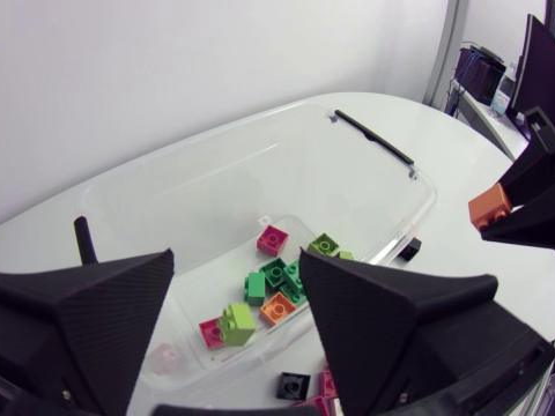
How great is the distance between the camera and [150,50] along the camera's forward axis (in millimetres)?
357

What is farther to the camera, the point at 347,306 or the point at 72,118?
the point at 72,118

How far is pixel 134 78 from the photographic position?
0.37 m

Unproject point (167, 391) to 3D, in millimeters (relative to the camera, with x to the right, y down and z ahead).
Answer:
(-51, 95, 101)

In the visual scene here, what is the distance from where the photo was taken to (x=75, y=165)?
392mm

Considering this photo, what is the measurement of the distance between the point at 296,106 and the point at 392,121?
47.5 centimetres

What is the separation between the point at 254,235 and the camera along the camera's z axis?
1.237 feet

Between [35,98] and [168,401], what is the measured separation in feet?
1.53

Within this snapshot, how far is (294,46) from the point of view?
54.8 cm

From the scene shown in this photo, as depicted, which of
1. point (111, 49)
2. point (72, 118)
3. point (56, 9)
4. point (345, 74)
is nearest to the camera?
point (56, 9)

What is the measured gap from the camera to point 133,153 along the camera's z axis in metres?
0.47

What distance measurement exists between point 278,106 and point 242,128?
17.25 inches

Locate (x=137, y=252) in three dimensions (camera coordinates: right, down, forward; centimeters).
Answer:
(-14.8, 5.0, 24.8)

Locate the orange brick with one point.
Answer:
(488, 207)

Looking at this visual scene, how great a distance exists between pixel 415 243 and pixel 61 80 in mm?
616

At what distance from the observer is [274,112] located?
26.9 cm

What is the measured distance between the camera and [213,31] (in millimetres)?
407

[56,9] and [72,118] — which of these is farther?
[72,118]
